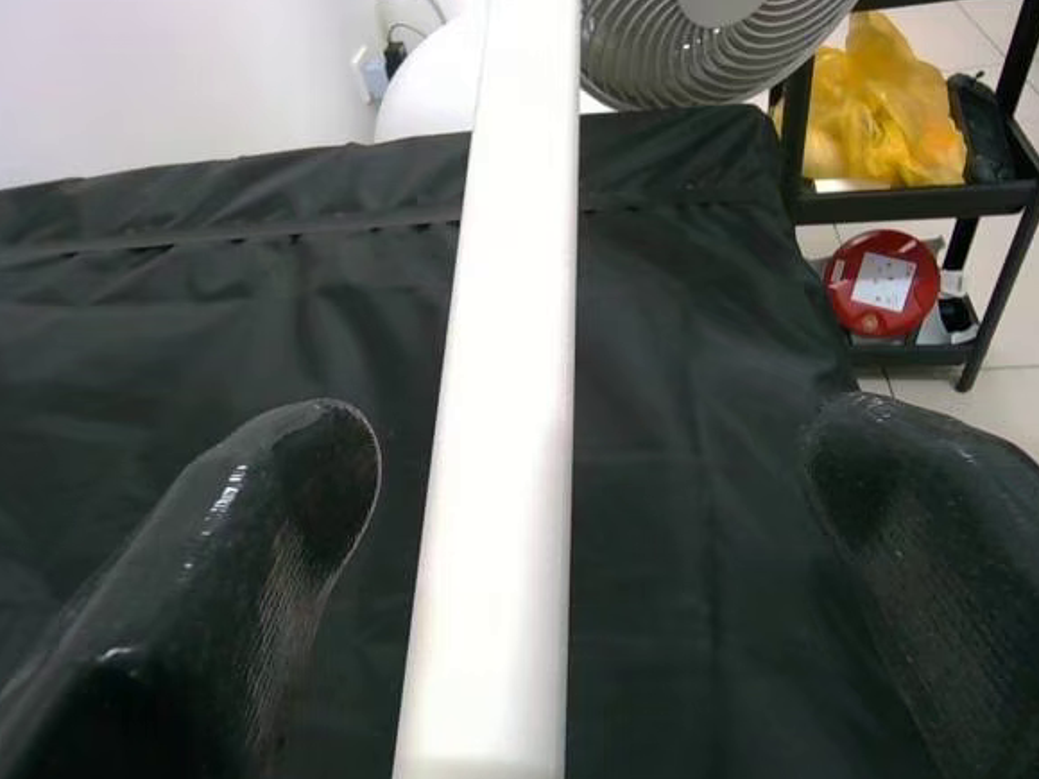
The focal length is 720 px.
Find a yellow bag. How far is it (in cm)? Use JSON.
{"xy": [876, 95], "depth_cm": 93.5}
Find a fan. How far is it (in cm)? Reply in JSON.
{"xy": [715, 15], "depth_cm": 48.5}
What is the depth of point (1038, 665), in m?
0.060
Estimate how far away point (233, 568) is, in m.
0.062
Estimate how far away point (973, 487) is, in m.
0.070
